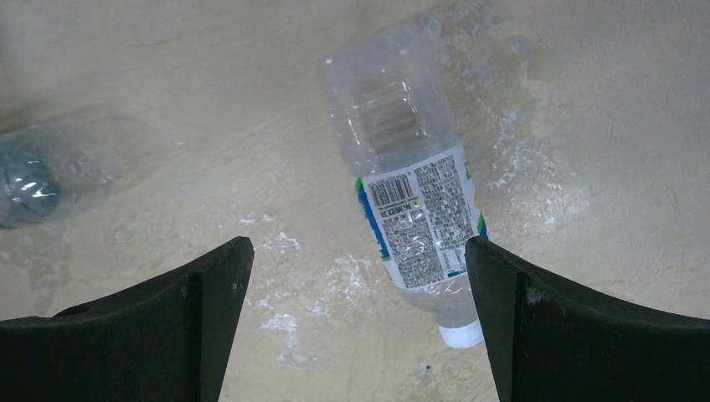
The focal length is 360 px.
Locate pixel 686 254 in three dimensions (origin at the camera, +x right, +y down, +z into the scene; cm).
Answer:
(22.3, 3.3, 24.5)

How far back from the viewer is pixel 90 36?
0.816ft

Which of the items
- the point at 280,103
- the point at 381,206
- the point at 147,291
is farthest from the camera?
the point at 280,103

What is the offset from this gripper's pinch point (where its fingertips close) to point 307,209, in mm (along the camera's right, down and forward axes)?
(-39, -13, 120)

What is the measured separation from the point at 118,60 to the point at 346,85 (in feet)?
0.537

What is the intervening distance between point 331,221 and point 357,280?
5.3cm

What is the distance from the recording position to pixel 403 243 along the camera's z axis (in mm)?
199

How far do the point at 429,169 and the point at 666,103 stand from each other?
16.1 cm

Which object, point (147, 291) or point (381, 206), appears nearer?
point (147, 291)

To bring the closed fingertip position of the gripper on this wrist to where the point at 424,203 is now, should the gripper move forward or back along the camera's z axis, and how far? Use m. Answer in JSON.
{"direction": "forward", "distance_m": 0.041}

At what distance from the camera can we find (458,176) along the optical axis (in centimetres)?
18.7

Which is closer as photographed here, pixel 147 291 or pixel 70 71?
pixel 147 291

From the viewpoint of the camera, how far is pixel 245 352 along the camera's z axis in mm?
322

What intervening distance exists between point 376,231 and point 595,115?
0.157m

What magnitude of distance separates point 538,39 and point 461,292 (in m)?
0.158

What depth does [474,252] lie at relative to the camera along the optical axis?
0.456ft

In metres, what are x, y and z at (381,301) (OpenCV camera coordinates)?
(0.016, 0.076, 0.287)

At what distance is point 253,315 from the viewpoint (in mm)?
307

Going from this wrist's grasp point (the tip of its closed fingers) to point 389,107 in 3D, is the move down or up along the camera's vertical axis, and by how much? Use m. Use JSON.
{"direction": "up", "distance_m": 0.080}

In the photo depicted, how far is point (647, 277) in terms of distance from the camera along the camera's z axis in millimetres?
253

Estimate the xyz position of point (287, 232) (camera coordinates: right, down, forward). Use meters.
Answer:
(-0.057, 0.020, 0.278)

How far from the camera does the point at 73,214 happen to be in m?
0.299

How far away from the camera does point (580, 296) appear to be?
0.278 ft

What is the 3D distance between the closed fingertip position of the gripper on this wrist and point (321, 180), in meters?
0.119

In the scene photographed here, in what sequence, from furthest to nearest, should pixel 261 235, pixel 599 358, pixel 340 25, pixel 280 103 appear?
pixel 261 235 > pixel 280 103 > pixel 340 25 > pixel 599 358

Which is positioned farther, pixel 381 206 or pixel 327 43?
pixel 327 43

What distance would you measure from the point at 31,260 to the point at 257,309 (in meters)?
0.212
